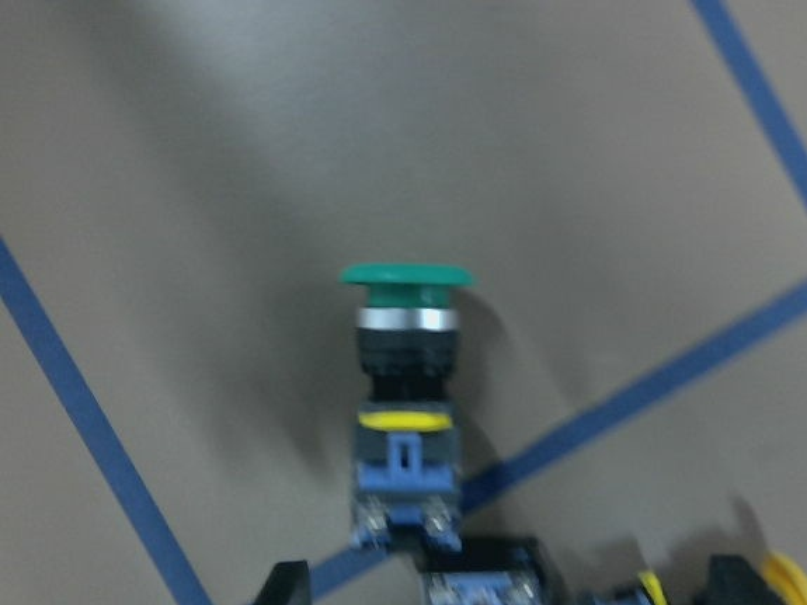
vertical offset, wrist-cam image, gripper line to the green button @ <407, 357>
Answer in inches. A rough figure will do. Say it as you would aloud.
Answer: up by two inches
You're trying to reach the green button @ <407, 357>. Move left or right?
Answer: left
Tell me whether the jaws would still fall short of the green button @ <407, 357> once pushed 3 inches along their axis. Write 1 for yes and 0 for no.
Answer: 0
